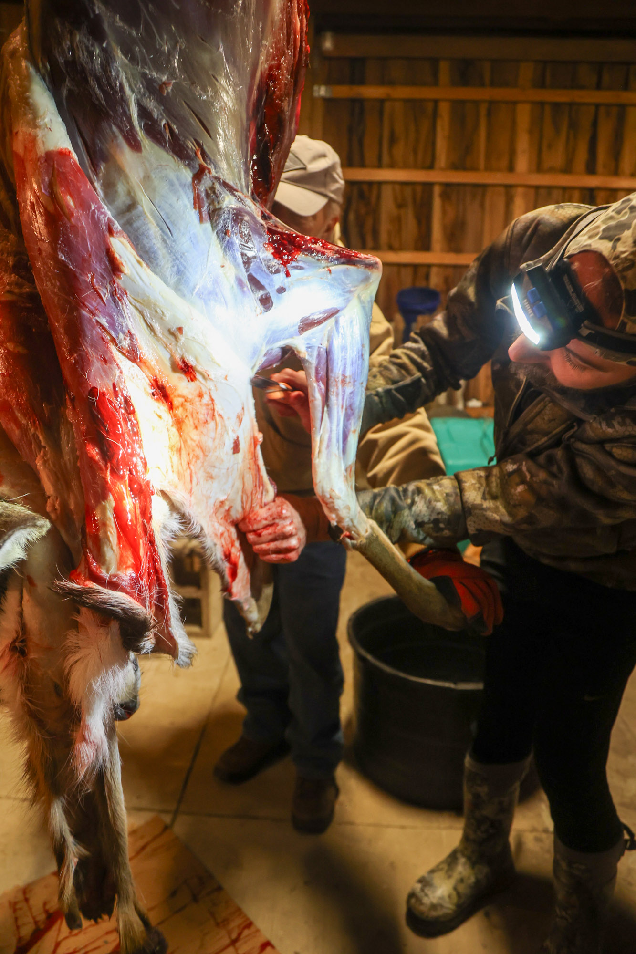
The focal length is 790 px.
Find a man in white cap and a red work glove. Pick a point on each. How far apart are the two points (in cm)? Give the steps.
Man in white cap: at (315, 579), depth ~ 177.9 cm
Red work glove: at (463, 585), depth ~ 124.6 cm
Gap in the image plane ~ 24.3 cm
Depth gap = 177.9 - 124.6 = 53.3 cm
Straight-line distance = sqrt(gap in the image plane**2 + depth gap**2) = sqrt(24.3**2 + 53.3**2) = 58.6 cm
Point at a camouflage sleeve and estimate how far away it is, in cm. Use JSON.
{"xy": [463, 321], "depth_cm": 143.0}
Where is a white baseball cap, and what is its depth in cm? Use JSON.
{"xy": [310, 177], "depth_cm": 165.8}
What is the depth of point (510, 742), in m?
1.580
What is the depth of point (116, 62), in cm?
88.8
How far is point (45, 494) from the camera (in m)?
0.908
